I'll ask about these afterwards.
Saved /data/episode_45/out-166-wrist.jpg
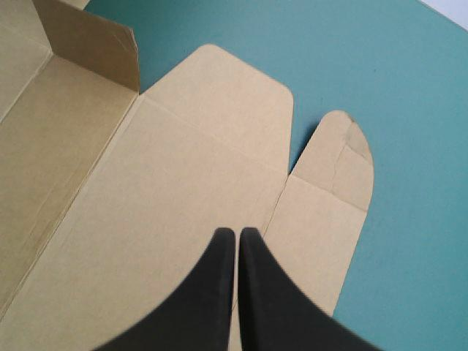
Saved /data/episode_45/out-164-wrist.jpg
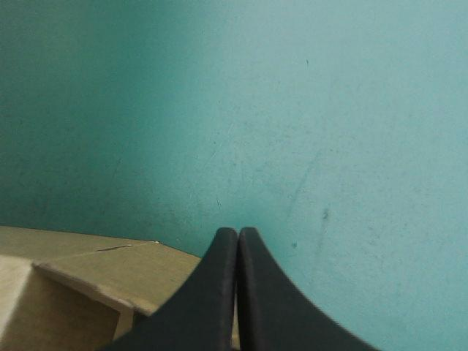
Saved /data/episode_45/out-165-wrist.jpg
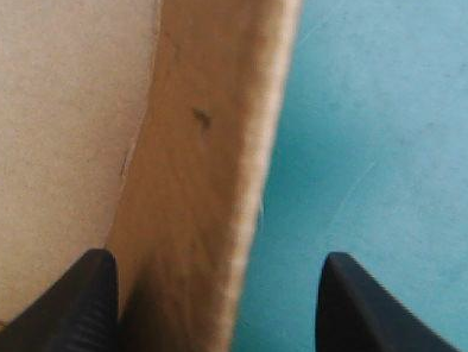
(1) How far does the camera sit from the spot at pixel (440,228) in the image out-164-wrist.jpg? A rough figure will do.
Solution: Approximately 309 millimeters
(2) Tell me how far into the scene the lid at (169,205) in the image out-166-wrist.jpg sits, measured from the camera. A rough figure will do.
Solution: Approximately 365 millimeters
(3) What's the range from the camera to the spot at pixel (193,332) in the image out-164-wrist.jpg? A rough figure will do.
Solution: Approximately 64 millimeters
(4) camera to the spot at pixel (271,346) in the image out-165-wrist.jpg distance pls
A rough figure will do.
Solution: Approximately 189 millimeters
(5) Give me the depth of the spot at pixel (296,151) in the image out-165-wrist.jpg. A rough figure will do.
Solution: Approximately 173 millimeters
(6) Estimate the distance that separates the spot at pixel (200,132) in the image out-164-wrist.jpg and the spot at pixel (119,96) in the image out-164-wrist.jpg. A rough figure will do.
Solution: Approximately 84 millimeters
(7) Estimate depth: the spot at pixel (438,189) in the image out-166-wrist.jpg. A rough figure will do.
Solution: Approximately 441 millimeters
